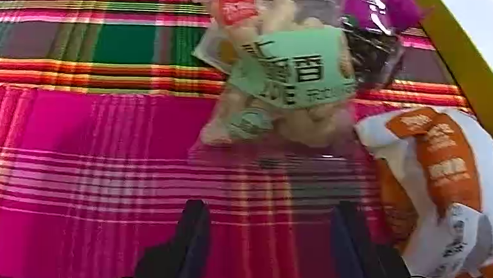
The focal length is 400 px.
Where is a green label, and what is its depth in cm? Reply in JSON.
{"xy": [291, 70], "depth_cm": 16.2}
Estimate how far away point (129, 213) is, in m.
0.164
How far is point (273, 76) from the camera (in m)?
0.168
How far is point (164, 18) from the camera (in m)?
0.250
